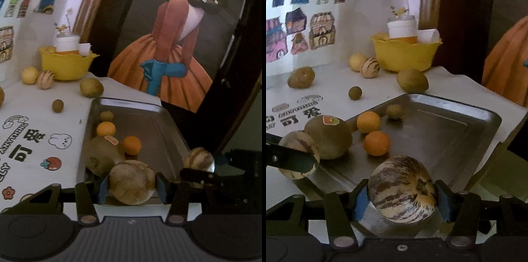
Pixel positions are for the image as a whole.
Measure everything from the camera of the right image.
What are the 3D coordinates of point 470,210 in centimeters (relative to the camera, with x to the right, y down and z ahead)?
(3.1, 3.4, 7.6)

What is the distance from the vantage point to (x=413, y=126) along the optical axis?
321 mm

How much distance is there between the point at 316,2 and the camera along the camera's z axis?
41.7 cm

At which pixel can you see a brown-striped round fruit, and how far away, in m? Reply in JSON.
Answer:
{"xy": [400, 190], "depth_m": 0.117}

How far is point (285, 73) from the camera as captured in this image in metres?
0.46

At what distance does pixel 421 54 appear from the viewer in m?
0.50

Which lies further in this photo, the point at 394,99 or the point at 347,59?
the point at 347,59

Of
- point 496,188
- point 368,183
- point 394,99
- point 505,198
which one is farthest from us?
point 496,188

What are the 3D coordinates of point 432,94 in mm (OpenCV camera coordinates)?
(81, -82, 442)

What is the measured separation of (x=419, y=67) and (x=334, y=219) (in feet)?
1.70

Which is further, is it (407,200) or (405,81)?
(405,81)

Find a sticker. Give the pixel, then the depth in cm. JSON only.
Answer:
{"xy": [330, 120], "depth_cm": 23.4}

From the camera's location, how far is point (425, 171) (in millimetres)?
132

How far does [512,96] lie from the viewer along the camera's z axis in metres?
0.67

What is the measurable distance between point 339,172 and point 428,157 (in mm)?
115

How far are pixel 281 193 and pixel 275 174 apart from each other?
0.04 meters

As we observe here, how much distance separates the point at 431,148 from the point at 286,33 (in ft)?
1.46

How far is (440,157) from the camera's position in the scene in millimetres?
254

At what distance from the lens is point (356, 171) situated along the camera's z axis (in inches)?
9.14
